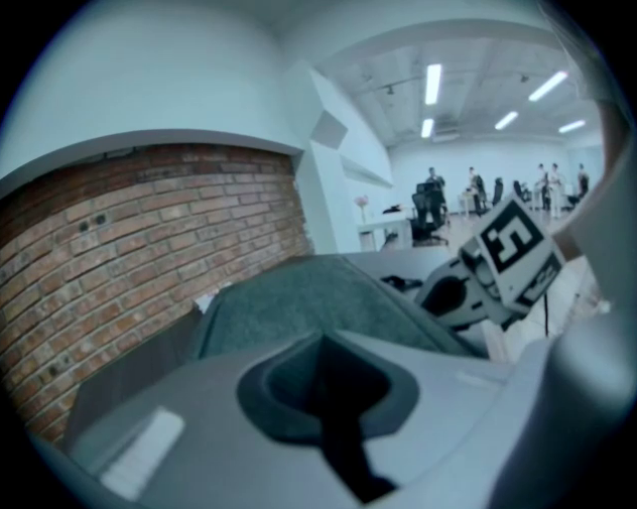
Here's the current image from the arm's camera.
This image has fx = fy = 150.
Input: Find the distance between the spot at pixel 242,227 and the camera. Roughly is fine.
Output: 69 centimetres.
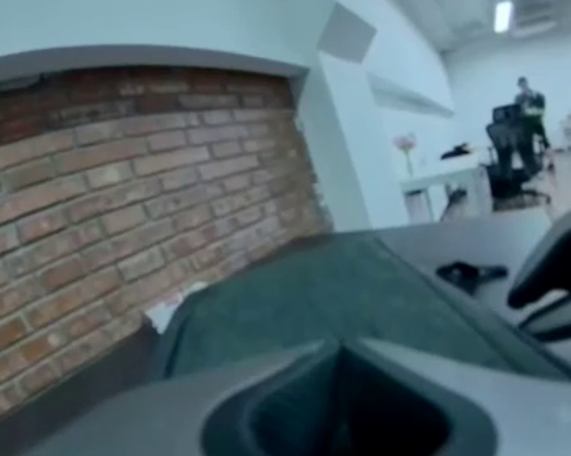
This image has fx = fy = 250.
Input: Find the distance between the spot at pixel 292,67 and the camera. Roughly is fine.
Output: 88 centimetres.
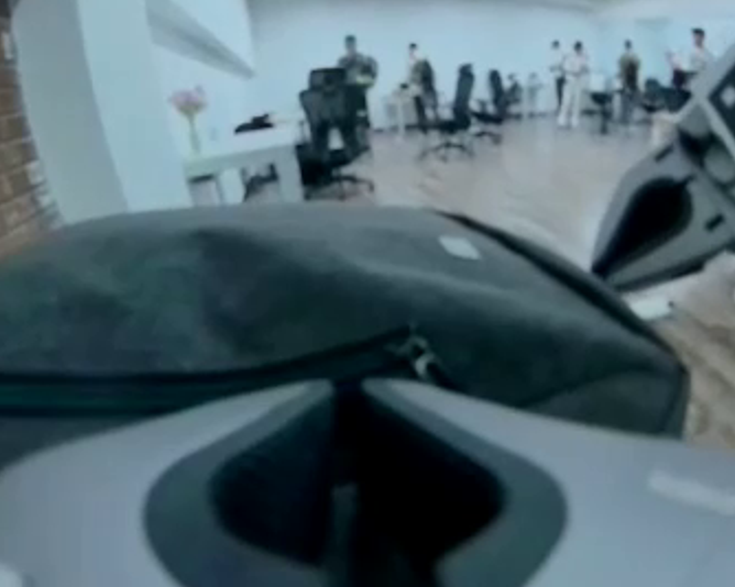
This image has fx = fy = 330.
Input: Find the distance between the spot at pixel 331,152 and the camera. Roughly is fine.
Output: 256 centimetres.
